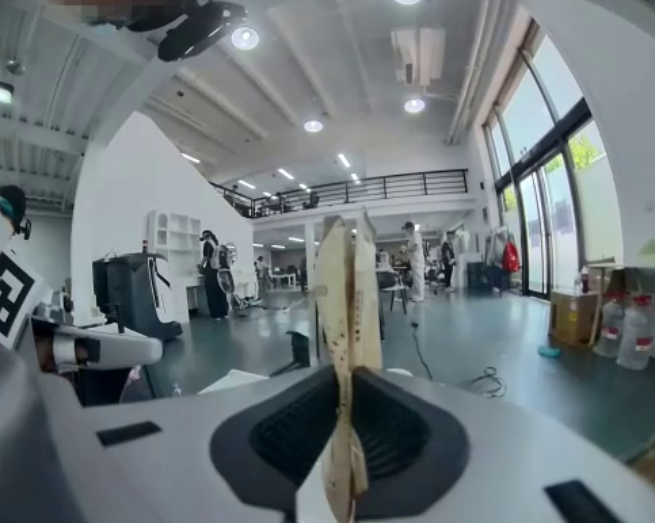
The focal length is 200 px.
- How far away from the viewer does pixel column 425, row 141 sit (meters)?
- Somewhere near 5.757 m.
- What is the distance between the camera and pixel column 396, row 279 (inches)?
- Its depth is about 114.9 in.
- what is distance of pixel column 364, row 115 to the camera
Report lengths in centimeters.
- Approximately 623.7 cm.
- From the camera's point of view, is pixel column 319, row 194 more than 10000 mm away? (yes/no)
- No.
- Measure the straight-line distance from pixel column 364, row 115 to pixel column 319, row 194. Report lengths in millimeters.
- About 3266 mm.
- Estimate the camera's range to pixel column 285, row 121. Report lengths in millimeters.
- I'd say 6603 mm.
